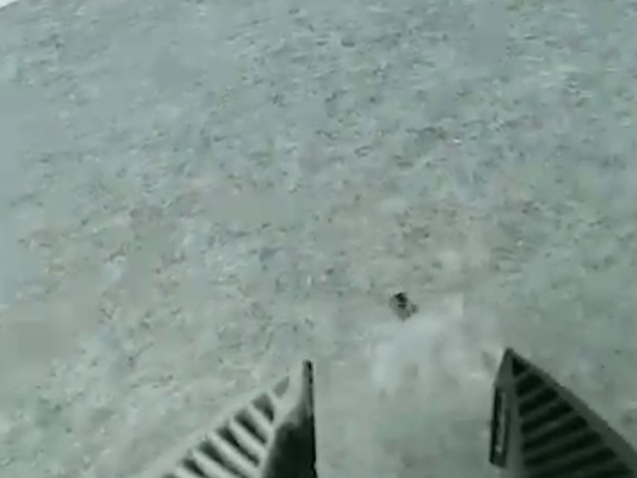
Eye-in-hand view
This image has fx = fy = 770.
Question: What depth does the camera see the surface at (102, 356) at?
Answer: The depth is 25.3 cm.

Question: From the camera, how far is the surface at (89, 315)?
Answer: Depth: 26.5 cm.

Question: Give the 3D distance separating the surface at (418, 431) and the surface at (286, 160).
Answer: Approximately 12.0 cm.

